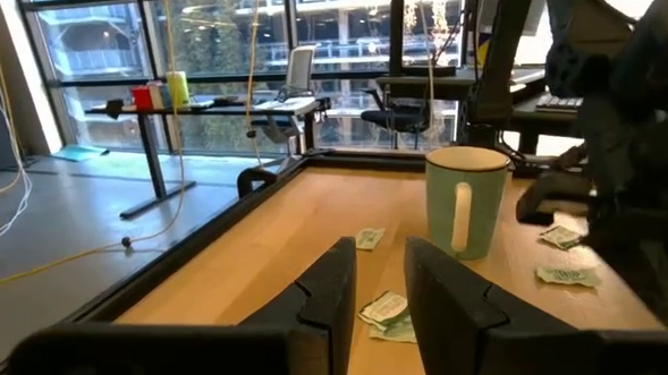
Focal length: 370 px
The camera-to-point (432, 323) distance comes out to eight centimetres.
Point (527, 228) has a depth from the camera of fifty-one centimetres.
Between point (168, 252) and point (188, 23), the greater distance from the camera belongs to point (188, 23).
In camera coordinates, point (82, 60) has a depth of three hundred seventy-five centimetres.
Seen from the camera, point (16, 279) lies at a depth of two hundred one centimetres.
